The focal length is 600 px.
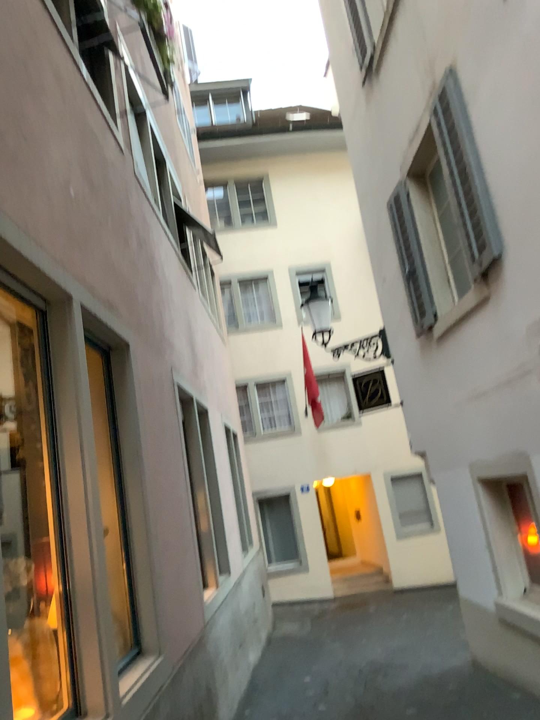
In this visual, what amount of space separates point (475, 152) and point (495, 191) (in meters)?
0.36

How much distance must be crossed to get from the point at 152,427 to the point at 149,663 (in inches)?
61.5

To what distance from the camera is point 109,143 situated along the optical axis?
478 cm

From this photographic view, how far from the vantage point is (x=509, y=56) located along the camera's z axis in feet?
12.1

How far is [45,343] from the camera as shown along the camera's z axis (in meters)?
3.07

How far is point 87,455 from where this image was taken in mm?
2996

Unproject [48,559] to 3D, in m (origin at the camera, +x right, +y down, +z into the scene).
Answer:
(-1.08, 1.01, 2.92)

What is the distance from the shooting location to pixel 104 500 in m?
3.88

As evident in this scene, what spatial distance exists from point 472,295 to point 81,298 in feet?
9.75

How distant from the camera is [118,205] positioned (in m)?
4.63

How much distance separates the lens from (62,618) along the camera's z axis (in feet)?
9.46

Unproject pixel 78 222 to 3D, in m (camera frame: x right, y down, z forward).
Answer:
(-1.11, -0.76, 3.50)

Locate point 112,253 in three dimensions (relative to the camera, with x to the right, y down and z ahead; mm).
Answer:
(-1089, -691, 4180)

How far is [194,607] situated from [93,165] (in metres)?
3.33

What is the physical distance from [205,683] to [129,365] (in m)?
2.43

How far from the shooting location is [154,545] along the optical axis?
12.8 feet

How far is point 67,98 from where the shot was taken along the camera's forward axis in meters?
3.72
